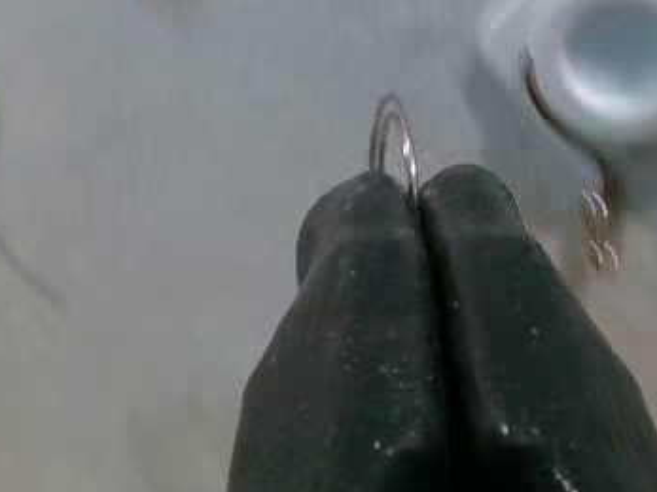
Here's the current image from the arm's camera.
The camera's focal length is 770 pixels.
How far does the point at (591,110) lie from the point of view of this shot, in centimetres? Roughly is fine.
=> The depth is 12 centimetres.
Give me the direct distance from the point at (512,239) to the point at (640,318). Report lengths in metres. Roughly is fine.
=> approx 0.06 metres
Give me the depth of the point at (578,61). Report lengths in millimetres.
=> That's 121 millimetres.
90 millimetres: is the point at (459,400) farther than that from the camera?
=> No.
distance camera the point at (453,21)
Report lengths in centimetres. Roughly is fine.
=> Around 13 centimetres.
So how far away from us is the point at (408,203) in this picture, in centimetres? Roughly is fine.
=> It's 10 centimetres away.
